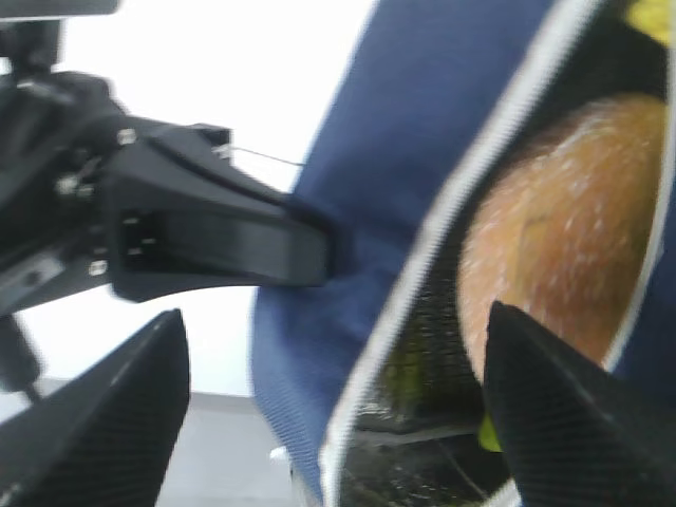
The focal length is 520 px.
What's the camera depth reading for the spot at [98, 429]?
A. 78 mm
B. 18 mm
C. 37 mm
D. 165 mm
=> A
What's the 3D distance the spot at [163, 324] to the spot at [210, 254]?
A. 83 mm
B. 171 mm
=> A
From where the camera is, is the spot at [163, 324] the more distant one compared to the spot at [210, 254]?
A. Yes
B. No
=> B
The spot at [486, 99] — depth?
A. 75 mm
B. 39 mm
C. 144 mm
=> C
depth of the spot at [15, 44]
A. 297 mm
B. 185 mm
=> B
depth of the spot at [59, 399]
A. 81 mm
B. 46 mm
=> A
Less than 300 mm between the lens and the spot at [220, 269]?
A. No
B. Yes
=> B
